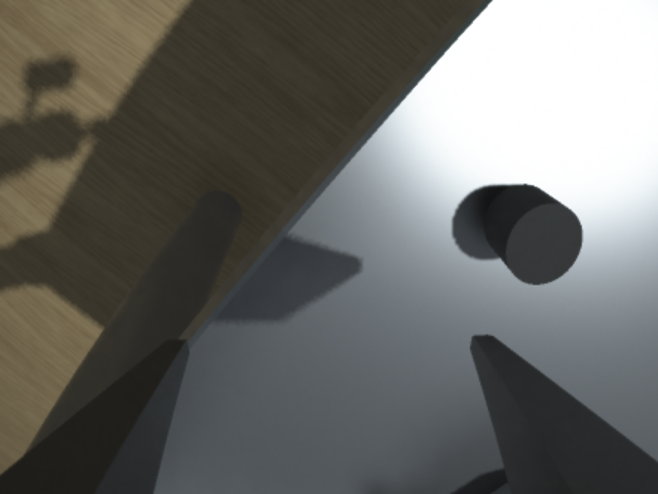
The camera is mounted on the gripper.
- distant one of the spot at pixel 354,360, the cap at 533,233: spot at pixel 354,360
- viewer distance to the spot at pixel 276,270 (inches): 6.7
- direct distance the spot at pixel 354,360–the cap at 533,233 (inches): 3.5
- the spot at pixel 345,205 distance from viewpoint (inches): 6.3
